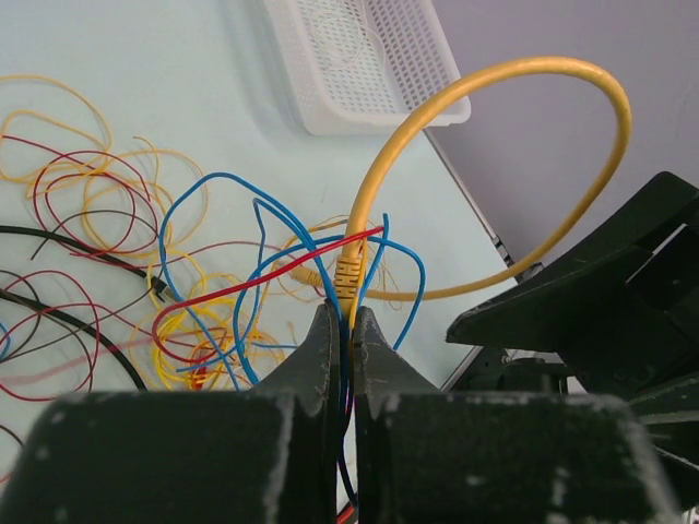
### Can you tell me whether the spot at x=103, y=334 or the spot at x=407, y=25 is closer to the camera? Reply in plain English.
Of the two, the spot at x=103, y=334 and the spot at x=407, y=25, the one nearest the camera is the spot at x=103, y=334.

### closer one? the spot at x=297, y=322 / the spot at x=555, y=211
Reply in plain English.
Comparing the spot at x=297, y=322 with the spot at x=555, y=211, the nearer to the camera is the spot at x=297, y=322.

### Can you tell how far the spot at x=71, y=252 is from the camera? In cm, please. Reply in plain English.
The distance between the lens and the spot at x=71, y=252 is 38.7 cm.

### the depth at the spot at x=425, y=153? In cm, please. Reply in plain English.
The spot at x=425, y=153 is at a depth of 69.9 cm.

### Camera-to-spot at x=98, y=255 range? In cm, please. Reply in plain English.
The camera is separated from the spot at x=98, y=255 by 39.6 cm.

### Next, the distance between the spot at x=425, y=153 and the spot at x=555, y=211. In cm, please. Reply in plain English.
The vector from the spot at x=425, y=153 to the spot at x=555, y=211 has a length of 24.2 cm.

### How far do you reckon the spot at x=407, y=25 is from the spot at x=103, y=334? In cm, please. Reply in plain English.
The segment joining the spot at x=407, y=25 and the spot at x=103, y=334 has a length of 60.4 cm.

